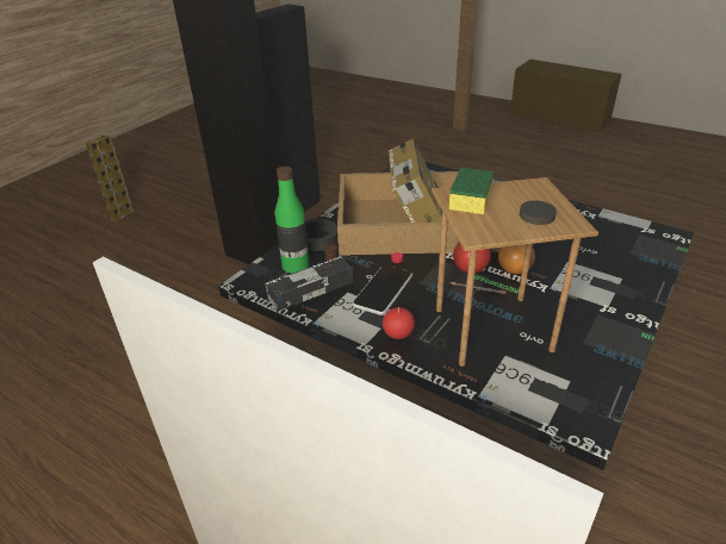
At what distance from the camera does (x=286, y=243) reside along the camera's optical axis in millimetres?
1213

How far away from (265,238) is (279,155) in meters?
0.47

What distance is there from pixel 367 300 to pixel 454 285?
191mm

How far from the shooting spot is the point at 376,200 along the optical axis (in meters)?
1.50

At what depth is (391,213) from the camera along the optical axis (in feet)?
4.75

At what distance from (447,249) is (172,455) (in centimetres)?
74.8

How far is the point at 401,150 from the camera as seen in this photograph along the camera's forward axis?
53.98 inches

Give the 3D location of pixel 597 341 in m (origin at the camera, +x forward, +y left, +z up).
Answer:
(1.053, -0.438, -0.128)

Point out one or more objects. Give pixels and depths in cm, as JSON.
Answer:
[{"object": "box", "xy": [309, 282], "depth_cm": 115.9}, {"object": "phone", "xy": [382, 289], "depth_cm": 118.6}, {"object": "sponge", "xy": [471, 191], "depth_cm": 91.2}]

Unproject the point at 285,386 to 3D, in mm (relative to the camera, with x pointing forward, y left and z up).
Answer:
(820, 109, -162)

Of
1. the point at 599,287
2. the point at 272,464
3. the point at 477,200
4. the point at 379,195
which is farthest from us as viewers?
the point at 379,195

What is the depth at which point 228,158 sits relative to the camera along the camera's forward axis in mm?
2462

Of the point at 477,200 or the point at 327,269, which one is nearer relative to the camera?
the point at 477,200

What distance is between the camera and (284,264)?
1.25 meters

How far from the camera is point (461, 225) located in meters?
0.90

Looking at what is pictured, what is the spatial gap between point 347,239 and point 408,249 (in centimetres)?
13.9

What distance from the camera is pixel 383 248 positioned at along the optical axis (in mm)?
1296
